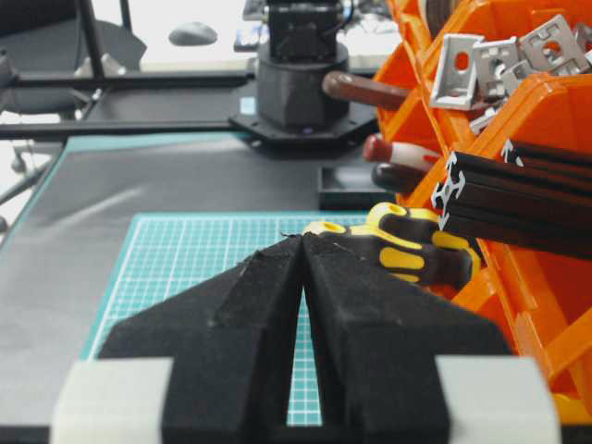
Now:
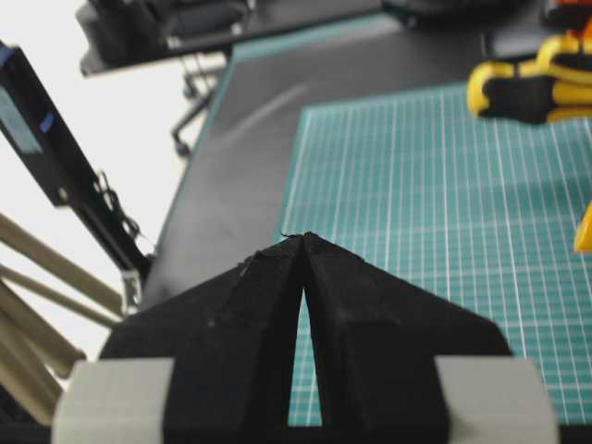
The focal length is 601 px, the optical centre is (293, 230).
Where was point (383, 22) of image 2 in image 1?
[228, 139]
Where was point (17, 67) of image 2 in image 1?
out of view
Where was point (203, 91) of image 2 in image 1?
[30, 169]
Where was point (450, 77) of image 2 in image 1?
[287, 204]
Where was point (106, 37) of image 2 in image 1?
out of view
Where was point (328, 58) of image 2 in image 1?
[169, 165]
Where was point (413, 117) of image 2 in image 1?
[247, 237]
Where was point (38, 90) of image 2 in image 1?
out of view
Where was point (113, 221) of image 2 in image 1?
out of view
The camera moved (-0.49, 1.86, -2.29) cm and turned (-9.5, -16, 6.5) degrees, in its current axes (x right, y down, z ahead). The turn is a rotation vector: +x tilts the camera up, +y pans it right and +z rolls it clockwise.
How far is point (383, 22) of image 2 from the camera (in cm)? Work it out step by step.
In image 1: (228, 139)
Lens distortion: small
Without the rotation = (228, 139) rotated by (9.5, 16, -6.5) degrees = (382, 31)
Parallax in y = 31 - 22 = 9 px, too small to triangulate
Estimated depth: about 74.6 cm
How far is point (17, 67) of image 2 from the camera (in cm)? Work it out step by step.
In image 1: out of view, so can't triangulate
Estimated depth: about 41.9 cm
